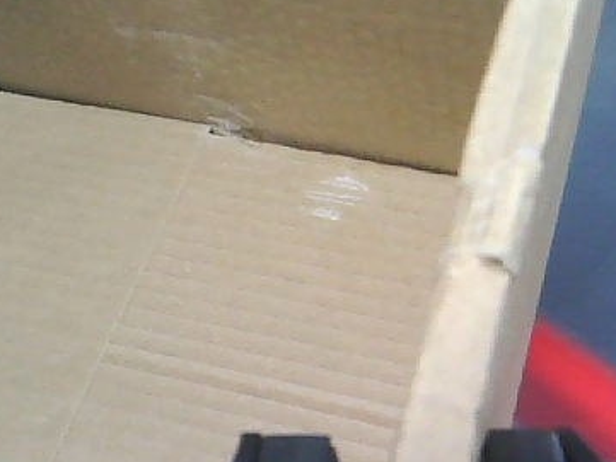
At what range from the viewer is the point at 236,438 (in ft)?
1.002

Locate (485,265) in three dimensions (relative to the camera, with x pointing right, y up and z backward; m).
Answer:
(0.022, -0.004, -0.102)

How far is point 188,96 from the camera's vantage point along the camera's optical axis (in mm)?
361

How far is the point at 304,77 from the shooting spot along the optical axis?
32.9 centimetres

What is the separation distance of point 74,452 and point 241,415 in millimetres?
62

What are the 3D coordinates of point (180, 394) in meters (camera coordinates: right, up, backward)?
(-0.047, -0.061, -0.316)

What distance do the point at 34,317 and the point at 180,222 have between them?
6.7 centimetres

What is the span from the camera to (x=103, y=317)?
341mm

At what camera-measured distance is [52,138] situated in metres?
0.392

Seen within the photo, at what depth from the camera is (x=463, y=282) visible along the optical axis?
10.3cm

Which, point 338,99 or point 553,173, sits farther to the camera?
point 338,99

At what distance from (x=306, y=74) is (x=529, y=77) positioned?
220 millimetres

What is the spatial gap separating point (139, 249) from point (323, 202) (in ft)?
0.255

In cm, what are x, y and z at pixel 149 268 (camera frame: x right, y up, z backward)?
(-6.3, -1.5, -34.8)

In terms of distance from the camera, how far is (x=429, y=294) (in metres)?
0.356

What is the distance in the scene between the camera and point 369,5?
0.289 meters

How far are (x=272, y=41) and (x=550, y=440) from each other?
25.2 cm

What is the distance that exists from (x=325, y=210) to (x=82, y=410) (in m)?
0.119

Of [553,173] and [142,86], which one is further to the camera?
[142,86]

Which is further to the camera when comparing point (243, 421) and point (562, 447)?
point (243, 421)

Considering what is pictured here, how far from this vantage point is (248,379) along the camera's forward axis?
312 mm
